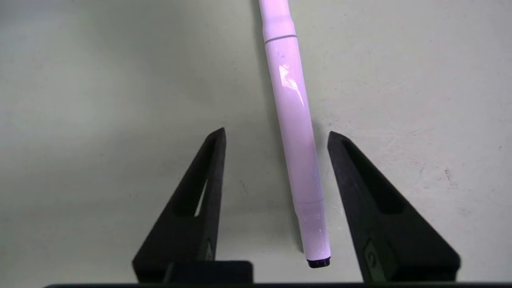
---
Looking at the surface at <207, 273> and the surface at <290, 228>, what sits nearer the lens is the surface at <207, 273>.
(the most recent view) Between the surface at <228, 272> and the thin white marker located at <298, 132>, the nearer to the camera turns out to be the surface at <228, 272>.
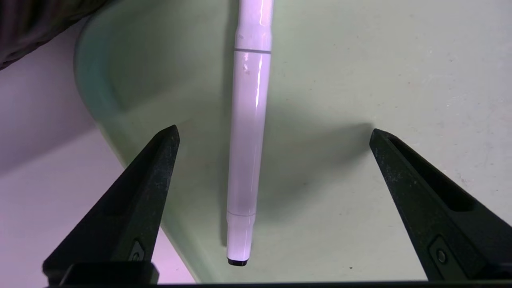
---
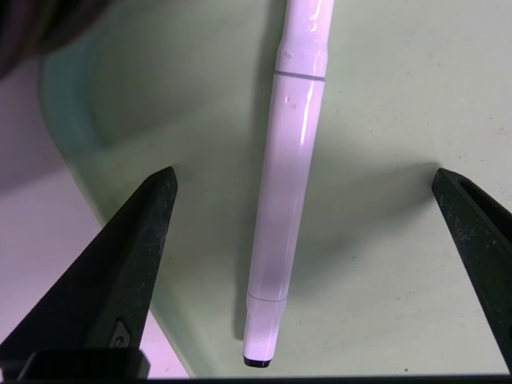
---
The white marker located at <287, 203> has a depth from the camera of 12 cm.
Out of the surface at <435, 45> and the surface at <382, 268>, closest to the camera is the surface at <435, 45>.
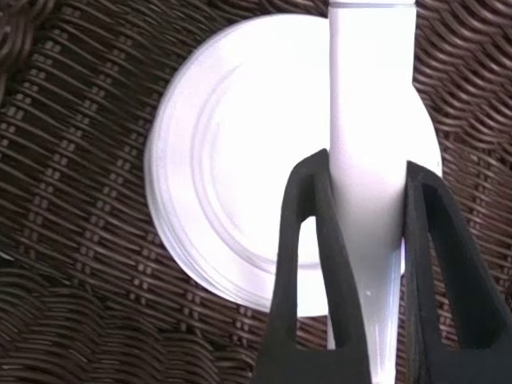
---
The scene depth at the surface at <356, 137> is 10 cm.
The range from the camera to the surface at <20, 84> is 22 cm.
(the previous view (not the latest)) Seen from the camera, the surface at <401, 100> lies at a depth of 11 cm.
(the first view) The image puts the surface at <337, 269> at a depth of 15 cm.
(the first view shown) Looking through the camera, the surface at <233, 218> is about 14 cm away.
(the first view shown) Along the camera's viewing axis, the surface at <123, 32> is 14 cm out.
